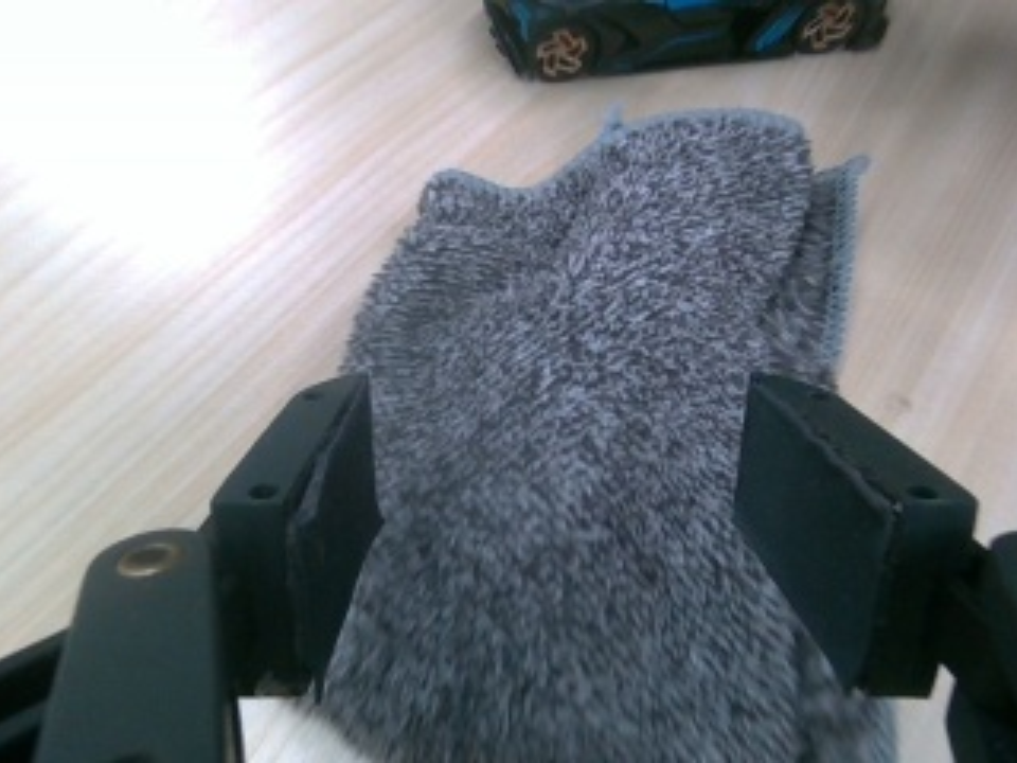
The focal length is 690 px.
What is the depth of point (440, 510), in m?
0.128
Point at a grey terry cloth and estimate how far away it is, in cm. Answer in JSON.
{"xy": [570, 627], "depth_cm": 10.8}
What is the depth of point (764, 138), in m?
0.194
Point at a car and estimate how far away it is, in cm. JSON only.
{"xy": [560, 39], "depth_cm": 22.5}
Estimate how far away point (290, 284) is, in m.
0.197
